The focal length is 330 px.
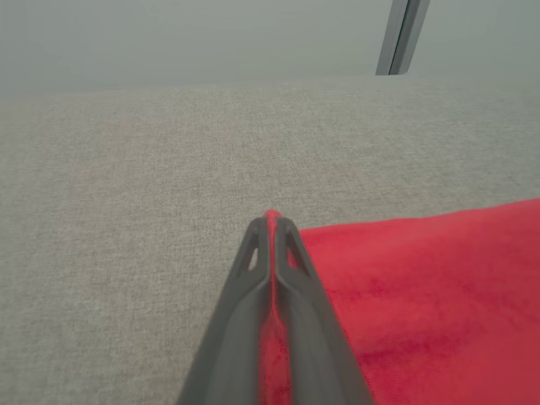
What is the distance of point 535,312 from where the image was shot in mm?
116

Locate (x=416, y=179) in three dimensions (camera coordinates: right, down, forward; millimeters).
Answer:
(79, -13, 173)

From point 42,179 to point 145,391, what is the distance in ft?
0.448

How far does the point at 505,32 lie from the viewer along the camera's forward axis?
57.0cm

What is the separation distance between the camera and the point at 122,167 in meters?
0.185

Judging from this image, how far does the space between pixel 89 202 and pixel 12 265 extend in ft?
0.139

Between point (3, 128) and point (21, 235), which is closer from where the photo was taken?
point (21, 235)

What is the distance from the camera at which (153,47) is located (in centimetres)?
47.9

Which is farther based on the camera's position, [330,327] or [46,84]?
[46,84]

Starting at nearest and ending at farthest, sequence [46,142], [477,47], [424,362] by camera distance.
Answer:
1. [424,362]
2. [46,142]
3. [477,47]

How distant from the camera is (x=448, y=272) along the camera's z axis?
0.123 m

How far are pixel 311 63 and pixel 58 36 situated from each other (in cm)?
37.5

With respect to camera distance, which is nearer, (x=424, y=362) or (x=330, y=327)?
(x=330, y=327)

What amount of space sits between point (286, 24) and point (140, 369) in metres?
0.514

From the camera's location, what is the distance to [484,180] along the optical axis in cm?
17.2

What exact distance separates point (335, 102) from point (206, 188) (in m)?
0.130

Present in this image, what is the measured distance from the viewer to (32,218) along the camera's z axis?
15.6 centimetres

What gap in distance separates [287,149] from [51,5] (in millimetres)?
432

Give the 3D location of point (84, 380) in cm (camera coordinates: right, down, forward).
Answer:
(-6.0, 5.8, 10.4)

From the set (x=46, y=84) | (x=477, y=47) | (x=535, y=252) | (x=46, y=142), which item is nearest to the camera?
(x=535, y=252)

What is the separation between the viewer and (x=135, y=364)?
0.107 metres

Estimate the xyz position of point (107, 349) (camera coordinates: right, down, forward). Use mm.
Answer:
(-55, 50, 111)

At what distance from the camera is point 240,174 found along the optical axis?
0.178 meters
